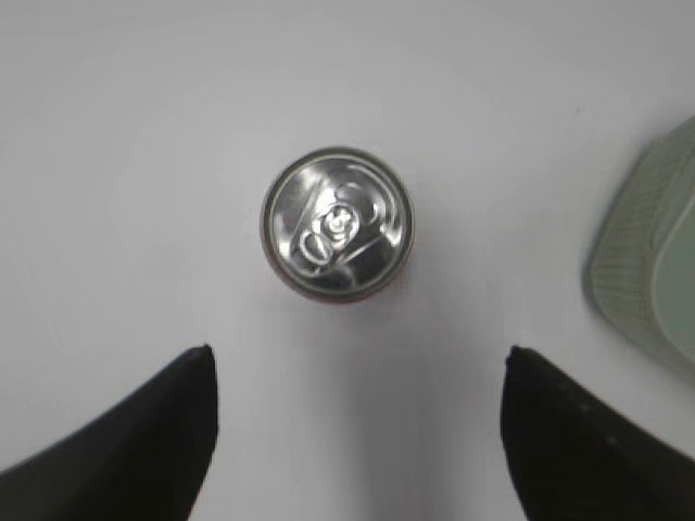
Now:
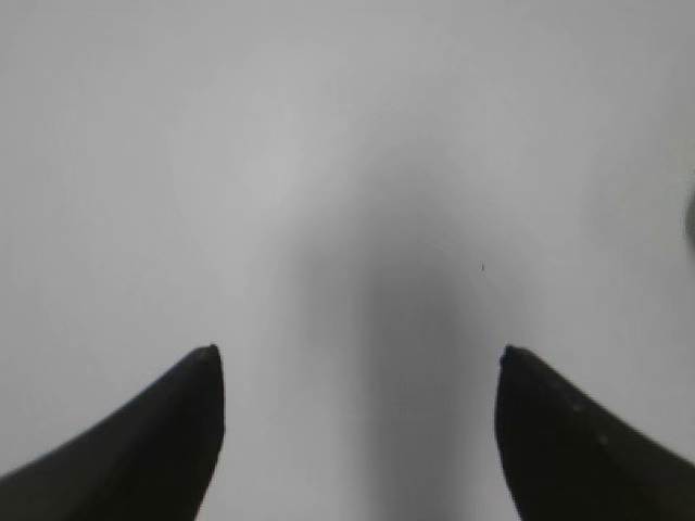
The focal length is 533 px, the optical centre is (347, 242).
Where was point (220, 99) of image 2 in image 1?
[142, 200]
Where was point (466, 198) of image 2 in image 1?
hidden
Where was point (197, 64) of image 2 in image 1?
[118, 170]
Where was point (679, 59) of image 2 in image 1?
[561, 131]
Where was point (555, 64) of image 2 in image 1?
[450, 145]
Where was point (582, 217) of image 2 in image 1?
[494, 281]
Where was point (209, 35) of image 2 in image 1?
[128, 143]
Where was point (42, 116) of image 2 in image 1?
out of view
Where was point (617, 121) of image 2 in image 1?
[513, 191]
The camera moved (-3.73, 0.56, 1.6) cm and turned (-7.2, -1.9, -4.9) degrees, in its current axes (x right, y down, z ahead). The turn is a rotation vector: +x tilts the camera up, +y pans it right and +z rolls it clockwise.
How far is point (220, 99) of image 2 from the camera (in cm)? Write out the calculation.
In image 1: (142, 200)
Lens distortion: small
Corrected for the turn = (142, 200) rotated by (7.2, 1.9, 4.9) degrees = (165, 116)
Shift in x = 165 - 220 = -55 px
Pixels from centre = 165 - 347 = -182 px
Depth = (focal length * move right - pixels from centre * move ahead) / shift = (533 * (-3.73) - (-182) * 1.6) / (-55) = (-1988.09 - (-291.2)) / (-55) = -1696.89 / (-55) = 30.9 cm
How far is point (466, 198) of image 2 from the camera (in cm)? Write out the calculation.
In image 1: hidden, so can't triangulate
Depth by eye: about 31.8 cm
